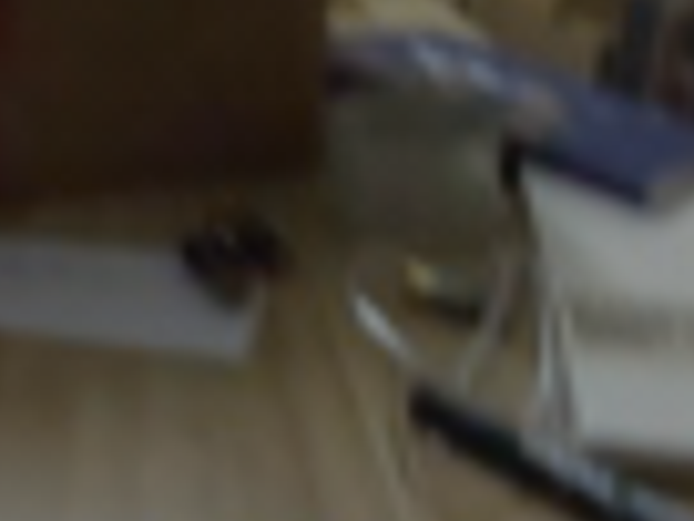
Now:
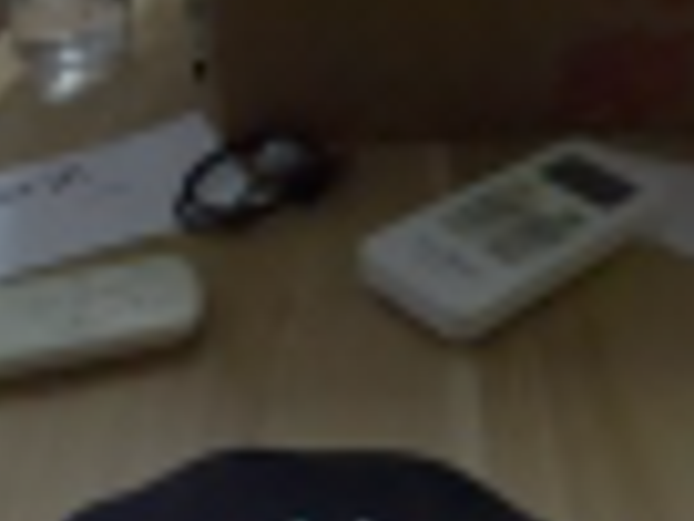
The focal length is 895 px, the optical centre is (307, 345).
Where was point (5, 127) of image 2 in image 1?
out of view
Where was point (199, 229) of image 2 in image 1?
out of view
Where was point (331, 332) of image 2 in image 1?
out of view
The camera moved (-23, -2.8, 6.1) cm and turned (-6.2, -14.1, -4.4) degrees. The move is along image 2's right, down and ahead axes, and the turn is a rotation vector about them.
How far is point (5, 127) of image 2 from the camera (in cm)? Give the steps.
Same point in image 1: out of view, so can't triangulate
Estimated depth ~ 45.6 cm
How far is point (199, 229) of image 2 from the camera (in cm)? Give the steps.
Same point in image 1: out of view, so can't triangulate
Estimated depth ~ 36.3 cm
